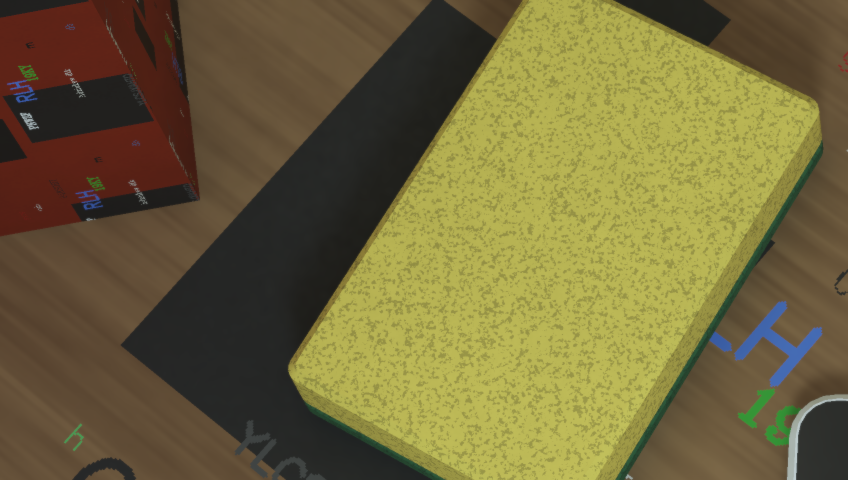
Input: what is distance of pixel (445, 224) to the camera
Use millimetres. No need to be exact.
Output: 769 mm
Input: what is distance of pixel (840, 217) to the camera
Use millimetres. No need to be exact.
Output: 782 mm
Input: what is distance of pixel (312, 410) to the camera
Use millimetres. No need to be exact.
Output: 780 mm
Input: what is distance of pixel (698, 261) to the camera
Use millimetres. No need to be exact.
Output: 757 mm
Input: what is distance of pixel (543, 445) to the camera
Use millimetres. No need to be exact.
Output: 747 mm
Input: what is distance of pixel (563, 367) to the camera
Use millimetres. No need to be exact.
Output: 753 mm
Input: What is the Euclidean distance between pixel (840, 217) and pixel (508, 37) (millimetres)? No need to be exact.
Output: 84 mm
